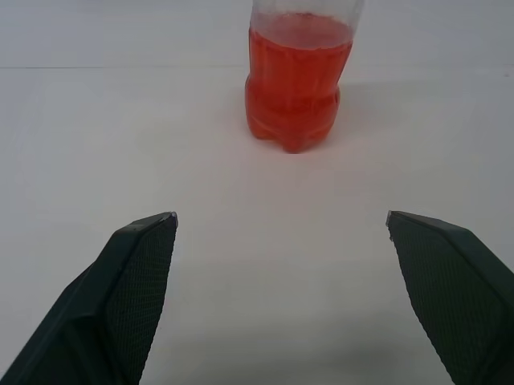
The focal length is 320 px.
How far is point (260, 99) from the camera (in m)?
0.20
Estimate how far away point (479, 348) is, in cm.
6.3
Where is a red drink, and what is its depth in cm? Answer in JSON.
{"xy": [296, 84], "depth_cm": 18.1}
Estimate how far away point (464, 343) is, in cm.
6.7
